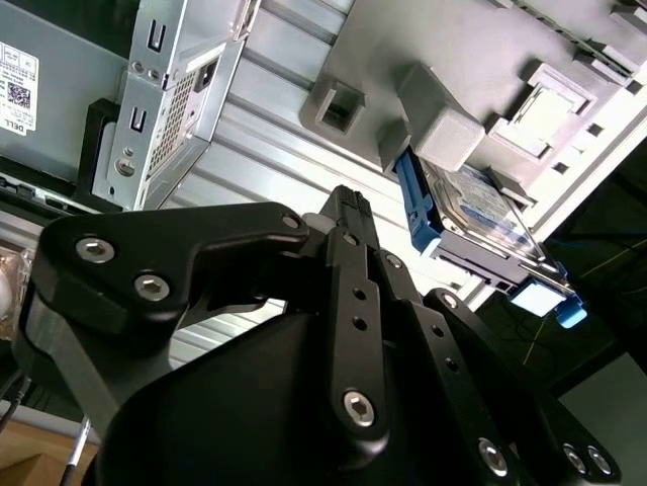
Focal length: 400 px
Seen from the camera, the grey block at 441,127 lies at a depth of 7.9 in.
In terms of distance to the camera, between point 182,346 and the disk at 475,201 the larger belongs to point 182,346.
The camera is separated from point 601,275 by 54.9 in.
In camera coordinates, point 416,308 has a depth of 4.0 in.
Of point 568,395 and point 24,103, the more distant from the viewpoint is point 568,395.
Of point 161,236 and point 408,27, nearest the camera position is point 161,236.
